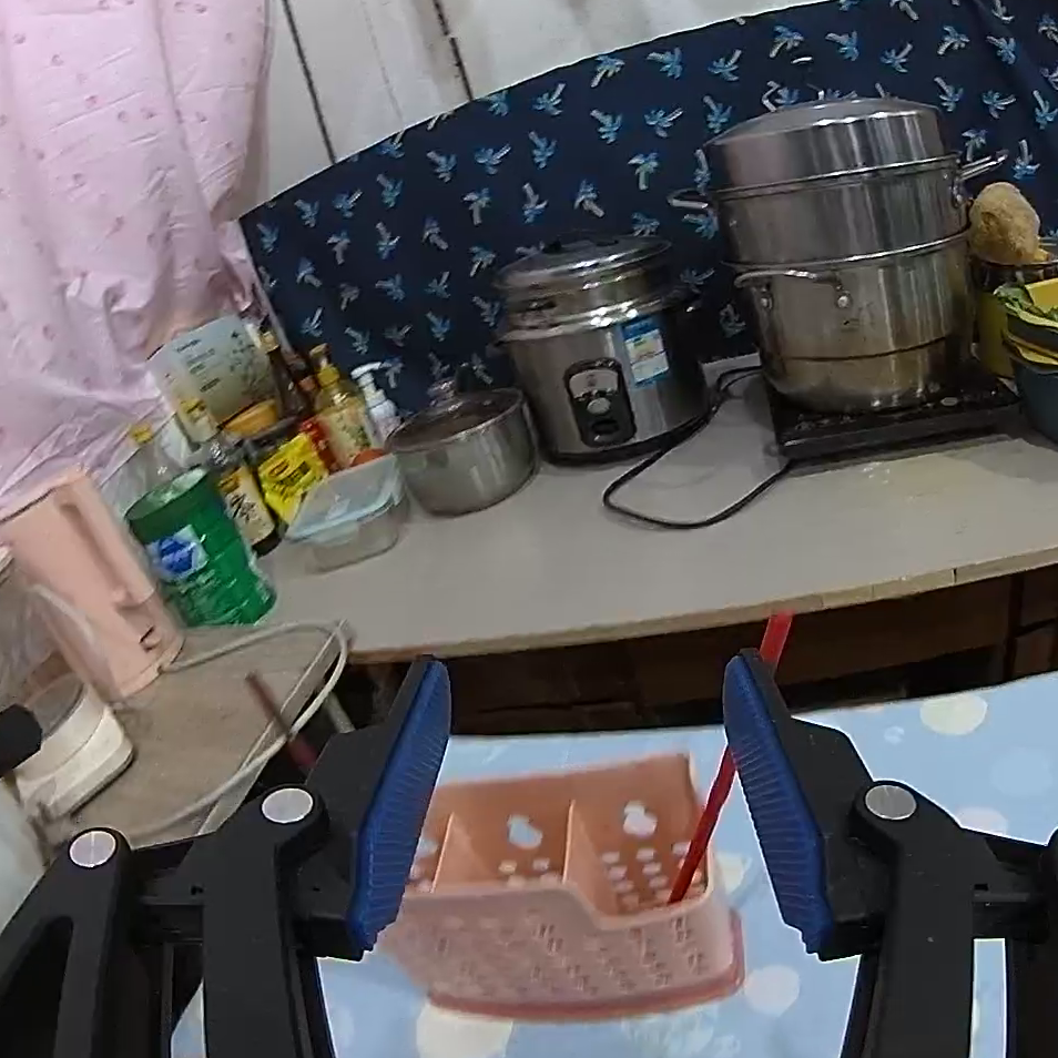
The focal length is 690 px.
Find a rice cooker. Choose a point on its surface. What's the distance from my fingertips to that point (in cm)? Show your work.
Where the fingertips would meet: pixel (592, 692), depth: about 12.9 cm
Rice cooker: pixel (597, 339), depth: about 78.4 cm
Forward = object depth - fingertip depth = 78.4 - 12.9 = 65.5 cm
Right of the fingertips: about 1.1 cm
Down from the fingertips: about -22.5 cm
Total distance = sqrt(forward^2 + right^2 + down^2) = sqrt(65.5^2 + 1.1^2 + (-22.5)^2) = 69.3 cm
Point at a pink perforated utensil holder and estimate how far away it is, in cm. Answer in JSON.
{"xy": [536, 901], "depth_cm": 24.5}
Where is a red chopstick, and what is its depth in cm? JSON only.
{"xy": [695, 851], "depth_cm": 27.5}
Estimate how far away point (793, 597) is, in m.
0.536
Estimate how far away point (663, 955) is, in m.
0.269
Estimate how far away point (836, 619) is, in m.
0.634
